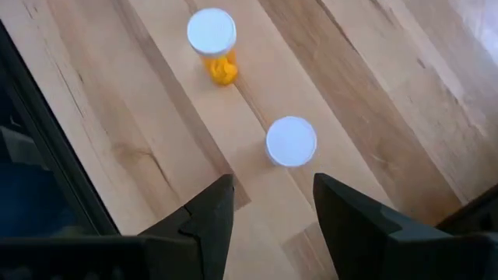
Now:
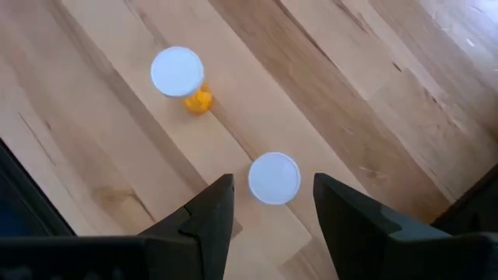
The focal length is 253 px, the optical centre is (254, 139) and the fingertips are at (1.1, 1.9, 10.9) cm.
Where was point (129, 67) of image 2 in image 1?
[163, 36]
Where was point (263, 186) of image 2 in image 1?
[280, 146]
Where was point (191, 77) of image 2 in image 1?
[224, 38]
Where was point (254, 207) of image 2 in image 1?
[263, 178]
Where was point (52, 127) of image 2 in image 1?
[84, 80]
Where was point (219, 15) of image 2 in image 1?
out of view
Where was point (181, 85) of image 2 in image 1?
[213, 44]
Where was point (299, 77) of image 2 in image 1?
[323, 62]
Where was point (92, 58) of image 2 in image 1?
[130, 23]
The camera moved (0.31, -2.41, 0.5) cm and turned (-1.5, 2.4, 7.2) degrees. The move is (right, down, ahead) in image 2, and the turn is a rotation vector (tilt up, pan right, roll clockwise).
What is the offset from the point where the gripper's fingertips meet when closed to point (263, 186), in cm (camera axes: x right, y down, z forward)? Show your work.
Same point in image 1: (280, 146)
Lens distortion: small
Without the rotation = (280, 146) rotated by (1.5, -2.4, -7.2) degrees = (270, 137)
Disparity in y = 137 - 186 = -49 px
Pixels from centre = 137 - 139 = -2 px
Depth = (focal length * move down - pixels from centre * move ahead) / disparity = (253 * (-2.41) - (-2) * 0.5) / (-49) = (-609.73 - (-1)) / (-49) = -608.73 / (-49) = 12.4 cm
Right of the camera = (x - centre x) * depth / focal length = (263 - 254) * 12.4 / 253 = 0.4 cm
Down from the camera = (y - centre y) * depth / focal length = (186 - 139) * 12.4 / 253 = 2.3 cm
From the fingertips = (right, down, depth) - fingertips = (0.4, 2.3, 12.4) - (1.1, 1.9, 10.9) = (-0.7, 0.4, 1.5) cm
Between the fingers? maybe
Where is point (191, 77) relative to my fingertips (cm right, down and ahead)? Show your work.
Same point in image 1: (224, 38)
Lens distortion: small
Without the rotation = (224, 38) rotated by (1.5, -2.4, -7.2) degrees = (200, 35)
Disparity in y = 35 - 77 = -42 px
Pixels from centre = 35 - 139 = -104 px
Depth = (focal length * move down - pixels from centre * move ahead) / disparity = (253 * (-2.41) - (-104) * 0.5) / (-42) = (-609.73 - (-52)) / (-42) = -557.73 / (-42) = 13.3 cm
Right of the camera = (x - centre x) * depth / focal length = (191 - 254) * 13.3 / 253 = -3.3 cm
Down from the camera = (y - centre y) * depth / focal length = (77 - 139) * 13.3 / 253 = -3.3 cm
From the fingertips = (right, down, depth) - fingertips = (-3.3, -3.3, 13.3) - (1.1, 1.9, 10.9) = (-4.4, -5.2, 2.4) cm
Between the fingers? no
